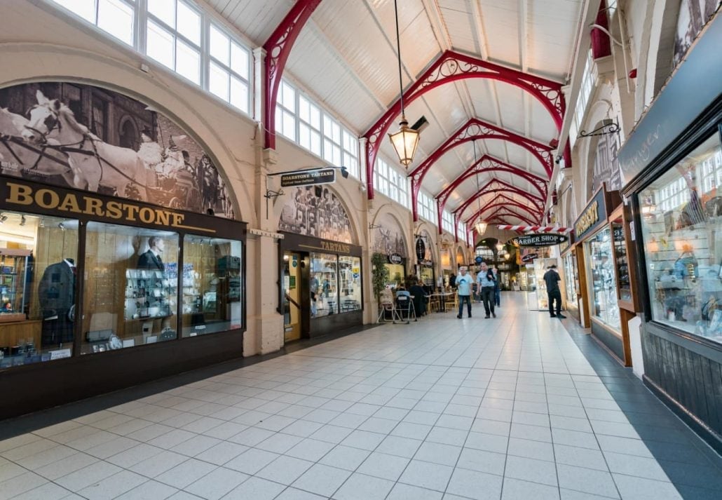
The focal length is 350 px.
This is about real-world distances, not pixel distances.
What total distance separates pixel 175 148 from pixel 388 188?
949 cm

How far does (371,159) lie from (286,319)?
6284 millimetres

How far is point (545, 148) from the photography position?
1305cm

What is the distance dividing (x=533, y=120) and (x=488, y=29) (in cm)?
471

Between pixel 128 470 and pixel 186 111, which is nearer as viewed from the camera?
pixel 128 470

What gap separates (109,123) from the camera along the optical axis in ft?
14.8

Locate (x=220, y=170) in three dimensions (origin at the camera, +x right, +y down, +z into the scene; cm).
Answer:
(-250, -141, 613)

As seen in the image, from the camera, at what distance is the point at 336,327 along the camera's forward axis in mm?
9438

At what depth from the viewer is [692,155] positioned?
2428mm

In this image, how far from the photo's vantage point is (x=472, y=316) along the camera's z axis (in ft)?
37.7

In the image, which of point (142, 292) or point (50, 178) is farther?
point (142, 292)

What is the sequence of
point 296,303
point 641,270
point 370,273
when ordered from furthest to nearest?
point 370,273 > point 296,303 > point 641,270

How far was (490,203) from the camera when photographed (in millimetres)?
29219

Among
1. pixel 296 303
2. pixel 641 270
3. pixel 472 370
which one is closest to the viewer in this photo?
pixel 641 270

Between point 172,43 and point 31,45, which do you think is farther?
point 172,43

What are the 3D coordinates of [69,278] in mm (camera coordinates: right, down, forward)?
(-3460, 341, 4090)

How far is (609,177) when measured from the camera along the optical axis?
6105 mm

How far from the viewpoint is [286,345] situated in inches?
301

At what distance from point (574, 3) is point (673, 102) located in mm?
5430

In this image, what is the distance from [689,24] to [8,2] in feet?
21.6

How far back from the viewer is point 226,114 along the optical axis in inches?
250

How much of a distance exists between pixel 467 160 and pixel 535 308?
9.76 metres

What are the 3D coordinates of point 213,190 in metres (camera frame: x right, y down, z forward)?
(-2.56, -1.03, 5.98)
